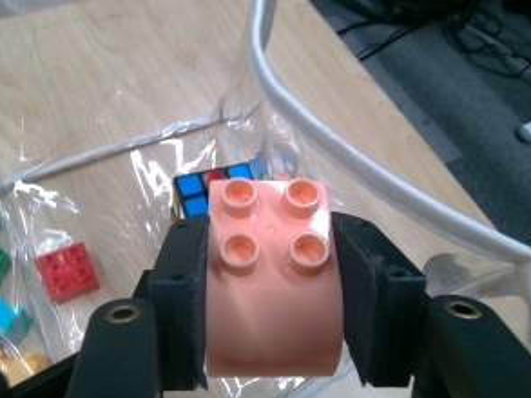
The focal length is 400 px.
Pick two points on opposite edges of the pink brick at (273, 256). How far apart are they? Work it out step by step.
Real span ≈ 5.1 cm
Edge pixels: (273, 181), (273, 375)
Span in pixels = 375 - 181 = 194 px
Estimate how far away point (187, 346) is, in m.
0.072
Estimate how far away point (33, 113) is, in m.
0.339
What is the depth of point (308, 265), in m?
0.087
